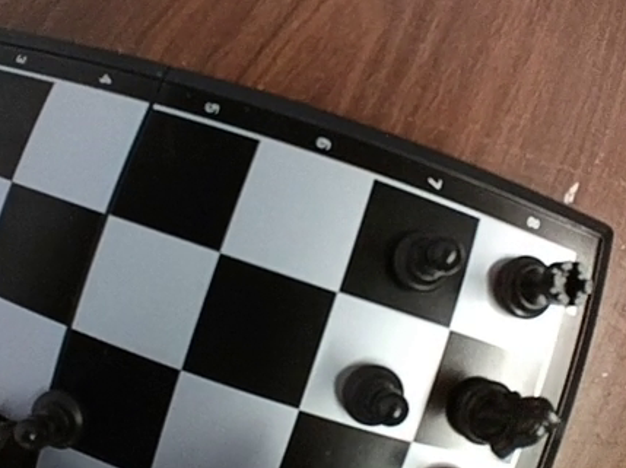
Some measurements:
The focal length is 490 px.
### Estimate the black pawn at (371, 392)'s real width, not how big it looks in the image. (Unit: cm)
1.5 centimetres

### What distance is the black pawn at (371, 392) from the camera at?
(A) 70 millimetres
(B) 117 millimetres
(B)

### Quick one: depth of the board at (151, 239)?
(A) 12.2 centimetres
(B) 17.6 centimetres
(A)

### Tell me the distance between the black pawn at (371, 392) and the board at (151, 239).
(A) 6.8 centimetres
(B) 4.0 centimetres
(A)

